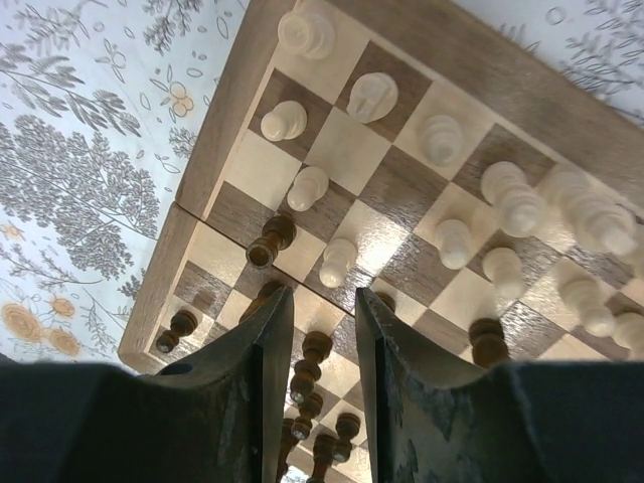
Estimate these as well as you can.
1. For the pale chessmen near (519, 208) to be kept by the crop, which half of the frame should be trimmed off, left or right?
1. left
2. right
1
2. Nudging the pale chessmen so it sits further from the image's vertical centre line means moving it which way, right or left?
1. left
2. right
2
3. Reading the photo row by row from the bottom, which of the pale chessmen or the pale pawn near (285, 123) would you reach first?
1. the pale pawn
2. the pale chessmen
2
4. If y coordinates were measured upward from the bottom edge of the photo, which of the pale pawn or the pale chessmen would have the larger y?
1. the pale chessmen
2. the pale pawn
2
